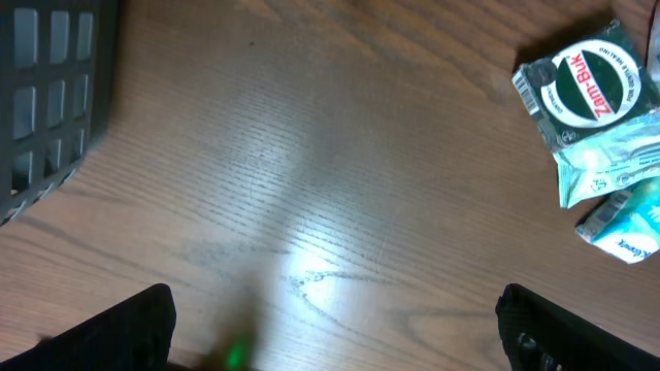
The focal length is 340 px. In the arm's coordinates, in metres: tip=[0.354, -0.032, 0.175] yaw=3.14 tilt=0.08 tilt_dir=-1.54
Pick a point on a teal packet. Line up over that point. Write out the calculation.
Teal packet: pixel (620, 228)
Going straight down, the gripper lands at: (332, 144)
Gap right in the image ≈ 0.225 m
Gap up in the image ≈ -0.056 m
Image right, in the arm's axes = (cos(yaw), sin(yaw)) = (cos(3.14), sin(3.14)) = (-1.000, 0.002)
Image up, in the arm's axes = (-sin(yaw), cos(yaw)) = (-0.002, -1.000)
Move = gap right × image right + gap up × image up = 0.225 × (-1.000, 0.002) + (-0.056) × (-0.002, -1.000) = (-0.225, 0.056) m
New position = tip + move = (0.354, -0.032) + (-0.225, 0.056) = (0.129, 0.024) m
Length of the move = √((-0.225)² + 0.056²) = 0.232 m
Lined up already (within 0.02 m)? 0.232 ≥ 0.02, so no
